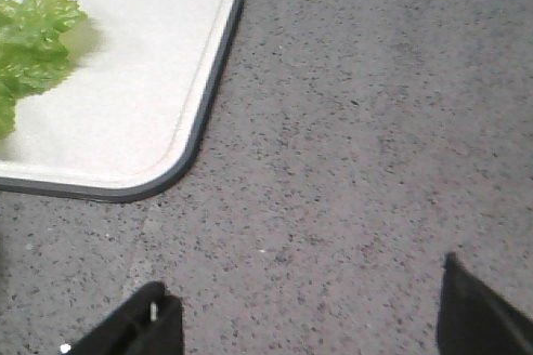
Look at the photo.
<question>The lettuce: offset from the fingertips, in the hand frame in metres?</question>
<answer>0.205 to the left, 0.016 up and 0.281 forward</answer>
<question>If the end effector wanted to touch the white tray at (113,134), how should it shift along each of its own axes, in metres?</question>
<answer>0.126 to the left, 0.031 down and 0.240 forward</answer>
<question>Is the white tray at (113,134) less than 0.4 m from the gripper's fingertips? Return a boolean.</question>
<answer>True</answer>
